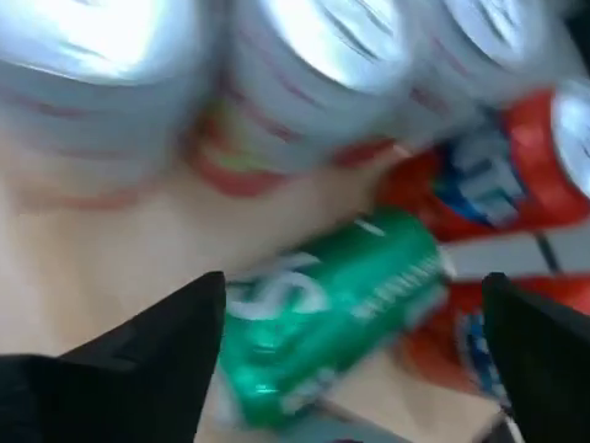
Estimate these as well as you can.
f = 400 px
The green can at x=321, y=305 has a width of 5.6 cm.
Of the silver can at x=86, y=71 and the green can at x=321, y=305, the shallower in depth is the silver can.
